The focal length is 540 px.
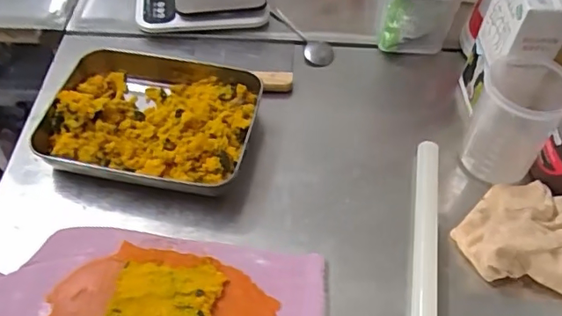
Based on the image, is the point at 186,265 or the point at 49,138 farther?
the point at 49,138

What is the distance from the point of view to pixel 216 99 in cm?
71.6

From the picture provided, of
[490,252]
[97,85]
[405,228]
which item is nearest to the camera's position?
[490,252]

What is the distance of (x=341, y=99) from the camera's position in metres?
0.80

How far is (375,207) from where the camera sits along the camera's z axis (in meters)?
0.66

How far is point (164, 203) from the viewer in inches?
25.87

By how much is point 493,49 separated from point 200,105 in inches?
14.75

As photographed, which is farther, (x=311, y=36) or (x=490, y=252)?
(x=311, y=36)

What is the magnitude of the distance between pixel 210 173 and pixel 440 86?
39.4 cm

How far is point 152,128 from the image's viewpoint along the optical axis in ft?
2.34

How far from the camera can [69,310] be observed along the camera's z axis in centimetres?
56.0

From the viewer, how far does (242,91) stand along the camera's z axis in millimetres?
732

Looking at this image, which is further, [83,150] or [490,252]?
[83,150]

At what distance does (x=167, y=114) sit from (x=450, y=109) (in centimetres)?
42.1

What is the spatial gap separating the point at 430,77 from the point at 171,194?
0.43m

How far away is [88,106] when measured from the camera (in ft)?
2.29

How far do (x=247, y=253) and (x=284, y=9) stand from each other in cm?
45.9

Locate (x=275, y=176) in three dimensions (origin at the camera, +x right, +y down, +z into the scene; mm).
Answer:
(-7, 23, 679)

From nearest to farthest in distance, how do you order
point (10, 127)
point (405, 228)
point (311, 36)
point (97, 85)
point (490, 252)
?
point (490, 252) < point (405, 228) < point (97, 85) < point (311, 36) < point (10, 127)

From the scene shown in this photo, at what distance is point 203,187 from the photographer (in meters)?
0.64

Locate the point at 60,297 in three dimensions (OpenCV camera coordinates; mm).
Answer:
(-230, 146, 568)

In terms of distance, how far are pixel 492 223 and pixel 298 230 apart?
219 mm

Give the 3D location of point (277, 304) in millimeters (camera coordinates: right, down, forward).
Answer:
(-4, 155, 574)
